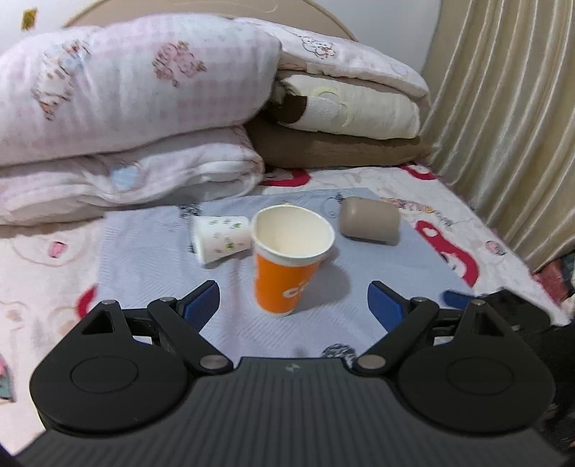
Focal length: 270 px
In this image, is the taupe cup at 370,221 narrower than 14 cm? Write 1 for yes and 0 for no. 1
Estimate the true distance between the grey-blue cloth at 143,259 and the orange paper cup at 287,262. About 25 cm, straight-line.
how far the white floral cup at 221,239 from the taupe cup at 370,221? Close to 26 cm.
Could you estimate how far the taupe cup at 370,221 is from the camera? 46 cm or so.
